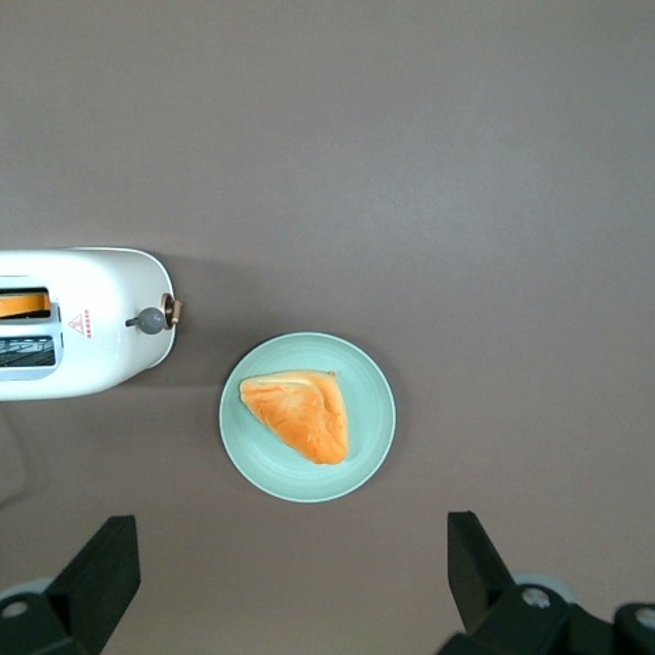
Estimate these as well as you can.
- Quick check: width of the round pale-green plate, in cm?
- Approximately 19.9 centimeters.
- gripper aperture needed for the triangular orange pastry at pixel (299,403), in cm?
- Approximately 9.8 centimeters.
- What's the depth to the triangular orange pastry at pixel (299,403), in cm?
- Approximately 56.6 centimeters.
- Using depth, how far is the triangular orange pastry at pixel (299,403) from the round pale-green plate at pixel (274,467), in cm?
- Approximately 10.0 centimeters.
